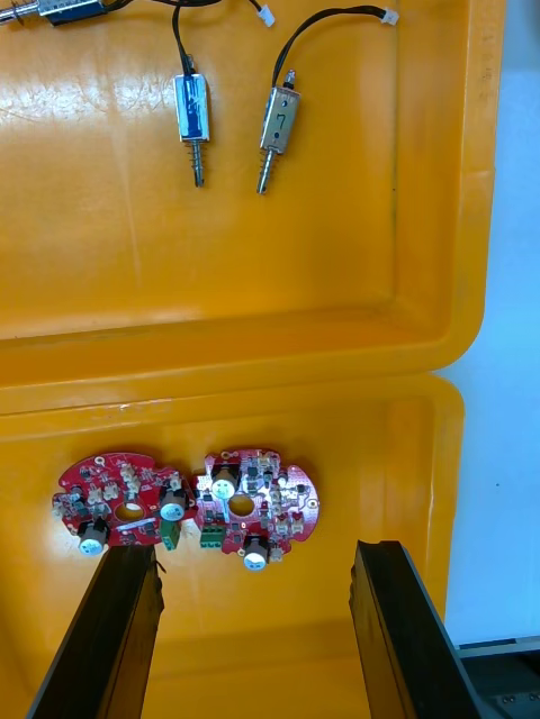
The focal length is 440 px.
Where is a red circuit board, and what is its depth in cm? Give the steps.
Position in the image: (281, 506)
Endpoints: (198, 493), (317, 514)
Apparent size = √((317 - 198)² + (514 - 493)²) = 121 px
Physical size ≈ 8.4 cm
Depth = focal length · physical size / apparent size = 440 · 8.4 / 121 = 30.5 cm
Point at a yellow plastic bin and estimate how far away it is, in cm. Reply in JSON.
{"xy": [377, 220], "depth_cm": 25.8}
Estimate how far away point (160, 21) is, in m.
0.219
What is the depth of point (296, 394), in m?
0.221
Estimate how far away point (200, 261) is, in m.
0.260
